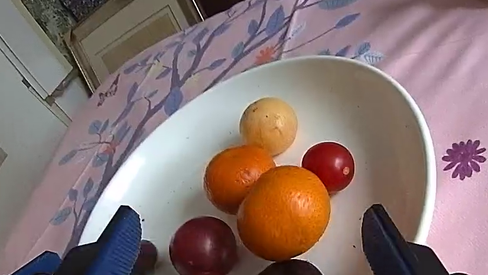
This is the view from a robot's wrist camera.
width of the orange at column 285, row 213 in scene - 0.038 meters.
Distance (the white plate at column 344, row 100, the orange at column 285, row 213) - 0.109 meters.
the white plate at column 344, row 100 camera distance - 0.237 meters.
